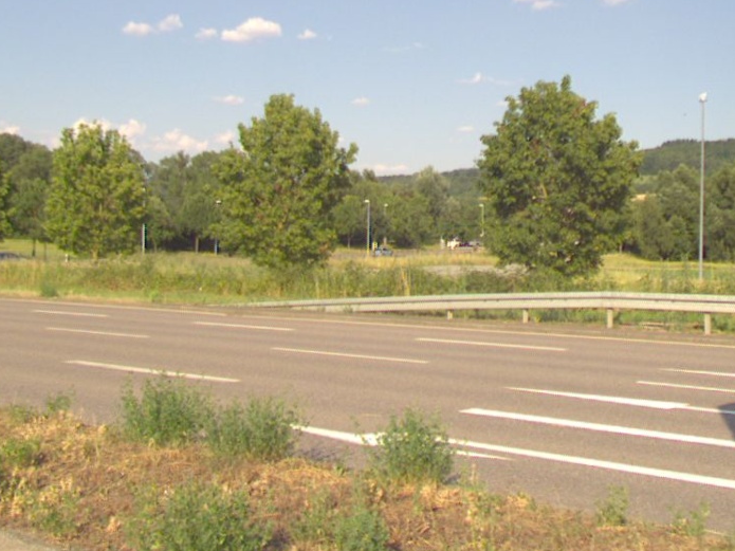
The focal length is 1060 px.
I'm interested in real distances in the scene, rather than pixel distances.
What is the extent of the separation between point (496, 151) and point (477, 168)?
946mm

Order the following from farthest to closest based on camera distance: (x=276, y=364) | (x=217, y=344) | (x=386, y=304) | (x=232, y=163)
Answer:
(x=232, y=163) > (x=386, y=304) > (x=217, y=344) > (x=276, y=364)

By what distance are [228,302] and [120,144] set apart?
95.4ft

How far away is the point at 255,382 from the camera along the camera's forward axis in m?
11.8

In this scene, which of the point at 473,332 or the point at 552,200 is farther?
the point at 552,200

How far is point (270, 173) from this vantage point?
152 feet

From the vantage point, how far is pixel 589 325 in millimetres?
21767

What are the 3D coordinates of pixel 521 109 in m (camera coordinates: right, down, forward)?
(5.57, -5.83, 37.77)

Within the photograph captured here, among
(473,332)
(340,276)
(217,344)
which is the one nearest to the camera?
(217,344)

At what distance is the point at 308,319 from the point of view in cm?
2474

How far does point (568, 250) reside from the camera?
37.4 metres

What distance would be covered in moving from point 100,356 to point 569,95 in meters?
28.3

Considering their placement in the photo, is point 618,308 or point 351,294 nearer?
point 618,308

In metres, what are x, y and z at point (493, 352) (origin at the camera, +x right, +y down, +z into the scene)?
(2.01, 1.19, 16.97)

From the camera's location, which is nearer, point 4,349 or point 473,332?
point 4,349

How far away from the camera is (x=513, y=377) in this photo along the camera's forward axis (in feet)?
42.6

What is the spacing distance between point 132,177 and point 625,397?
50732 mm

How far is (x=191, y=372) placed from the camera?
41.1ft

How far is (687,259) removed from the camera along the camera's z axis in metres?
24.0

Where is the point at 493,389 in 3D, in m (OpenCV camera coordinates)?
(1.36, 1.19, 11.43)

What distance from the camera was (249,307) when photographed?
29.0 meters

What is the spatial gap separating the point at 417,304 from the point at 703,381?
643 inches

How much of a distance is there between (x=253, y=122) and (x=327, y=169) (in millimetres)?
5105
